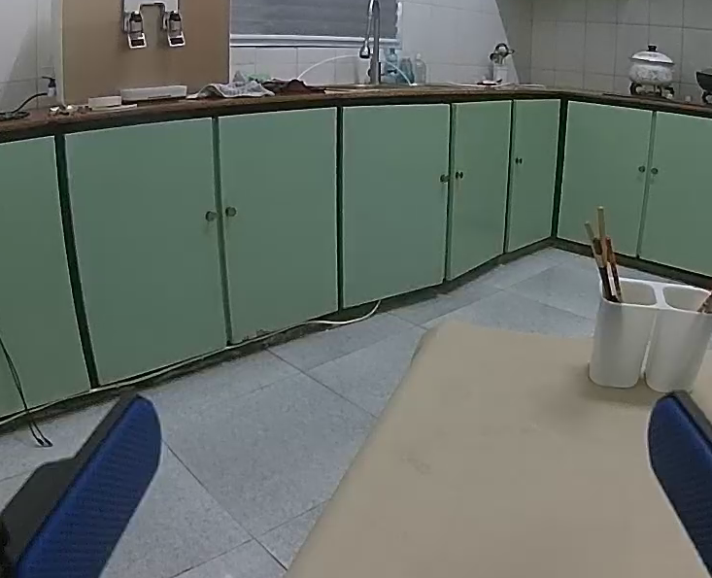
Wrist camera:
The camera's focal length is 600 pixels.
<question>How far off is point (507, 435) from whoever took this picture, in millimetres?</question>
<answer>The depth of point (507, 435) is 624mm.</answer>
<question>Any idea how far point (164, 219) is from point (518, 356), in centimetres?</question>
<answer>The actual distance between point (164, 219) and point (518, 356) is close to 108.4cm.</answer>
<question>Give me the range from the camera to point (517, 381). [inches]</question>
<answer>Point (517, 381) is at a depth of 28.9in.</answer>
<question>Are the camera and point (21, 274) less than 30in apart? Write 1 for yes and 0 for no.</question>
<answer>0</answer>
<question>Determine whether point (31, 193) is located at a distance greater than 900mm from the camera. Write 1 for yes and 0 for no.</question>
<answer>1</answer>
